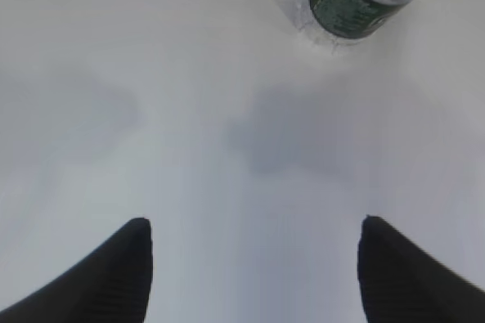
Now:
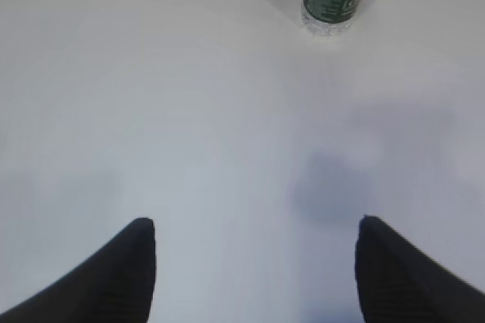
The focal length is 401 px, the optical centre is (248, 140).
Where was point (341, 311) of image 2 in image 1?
out of view
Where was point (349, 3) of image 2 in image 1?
[378, 21]
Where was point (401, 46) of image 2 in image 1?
[429, 76]
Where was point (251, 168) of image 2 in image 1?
[205, 245]
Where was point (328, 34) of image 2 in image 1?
[334, 48]
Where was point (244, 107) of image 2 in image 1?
[205, 150]
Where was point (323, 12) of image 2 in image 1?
[337, 24]
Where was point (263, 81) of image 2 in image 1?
[236, 111]
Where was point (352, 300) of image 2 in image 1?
out of view
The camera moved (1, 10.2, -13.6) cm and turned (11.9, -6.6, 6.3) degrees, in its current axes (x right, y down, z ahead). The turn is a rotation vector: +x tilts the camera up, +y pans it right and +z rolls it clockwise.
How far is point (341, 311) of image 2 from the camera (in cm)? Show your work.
Match in image 1: out of view, so can't triangulate
Depth by eye ~ 35.3 cm
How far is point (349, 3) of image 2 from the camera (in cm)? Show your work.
Match in image 1: (378, 21)
Lens distortion: small
Without the rotation = (378, 21) rotated by (-11.9, 6.6, -6.3) degrees = (415, 88)
Parallax in y = 88 - 3 = 85 px
Pixels from centre = 88 - 140 = -52 px
Depth = (focal length * move down - pixels from centre * move ahead) / parallax = (401 * 10.2 - (-52) * (-13.6)) / 85 = (4090.2 - 707.2) / 85 = 3383 / 85 = 39.8 cm
